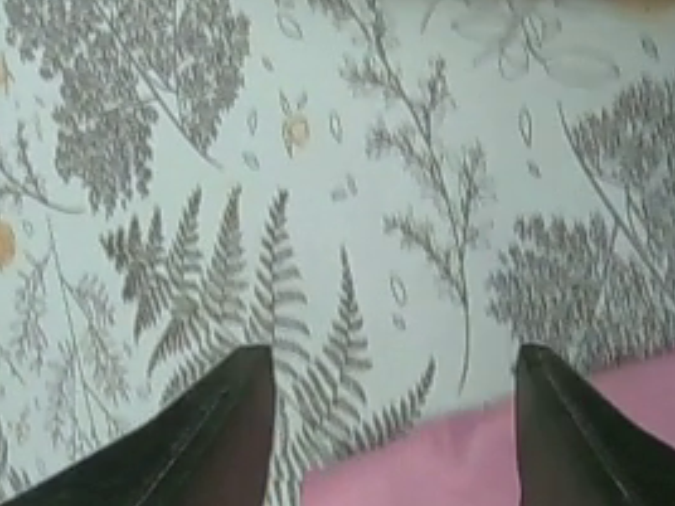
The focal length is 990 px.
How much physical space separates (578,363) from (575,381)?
125 mm

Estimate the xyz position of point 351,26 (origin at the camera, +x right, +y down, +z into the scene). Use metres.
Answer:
(0.004, -0.066, 0.286)

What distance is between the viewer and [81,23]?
0.363m

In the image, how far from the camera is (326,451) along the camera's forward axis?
29.8 centimetres

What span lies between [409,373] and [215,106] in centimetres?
10.9

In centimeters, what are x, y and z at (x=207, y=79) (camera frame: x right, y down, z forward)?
(-4.2, -5.6, 32.3)

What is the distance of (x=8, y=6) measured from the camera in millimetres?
391

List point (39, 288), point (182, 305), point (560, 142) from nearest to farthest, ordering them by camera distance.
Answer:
point (560, 142), point (182, 305), point (39, 288)

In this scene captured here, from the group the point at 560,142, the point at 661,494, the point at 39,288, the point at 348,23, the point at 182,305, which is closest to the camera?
the point at 661,494

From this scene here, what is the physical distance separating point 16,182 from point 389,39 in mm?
182

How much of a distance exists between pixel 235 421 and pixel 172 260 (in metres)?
0.220

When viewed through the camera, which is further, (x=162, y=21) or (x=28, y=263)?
(x=28, y=263)

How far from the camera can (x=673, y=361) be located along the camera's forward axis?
0.729ft

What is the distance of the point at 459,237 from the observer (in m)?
0.266

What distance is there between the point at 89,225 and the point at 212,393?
0.255 m

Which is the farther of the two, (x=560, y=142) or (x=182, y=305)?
(x=182, y=305)

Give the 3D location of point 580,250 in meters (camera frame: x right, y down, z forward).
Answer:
(0.061, -0.001, 0.243)

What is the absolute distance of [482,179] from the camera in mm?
260

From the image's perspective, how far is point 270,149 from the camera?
1.007 feet

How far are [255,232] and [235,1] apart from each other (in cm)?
7.4

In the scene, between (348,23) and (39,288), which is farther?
(39,288)

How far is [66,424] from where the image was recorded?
0.377 m

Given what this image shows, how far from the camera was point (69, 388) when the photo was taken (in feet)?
1.230
